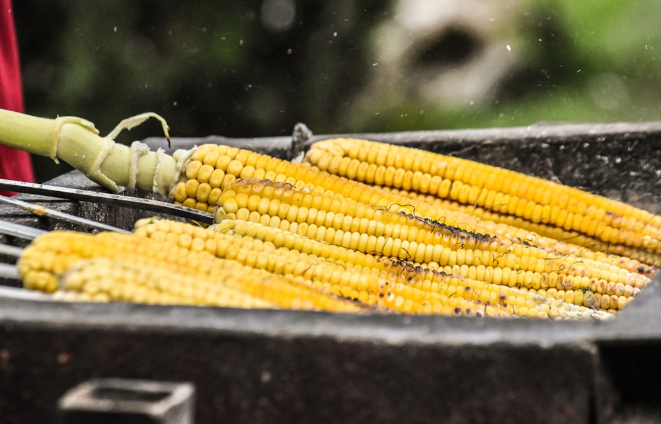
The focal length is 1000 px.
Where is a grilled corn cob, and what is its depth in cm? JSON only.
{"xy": [363, 276], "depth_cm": 37.5}
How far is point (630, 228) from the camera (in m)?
0.464
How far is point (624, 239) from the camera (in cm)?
46.4
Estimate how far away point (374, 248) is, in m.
0.415
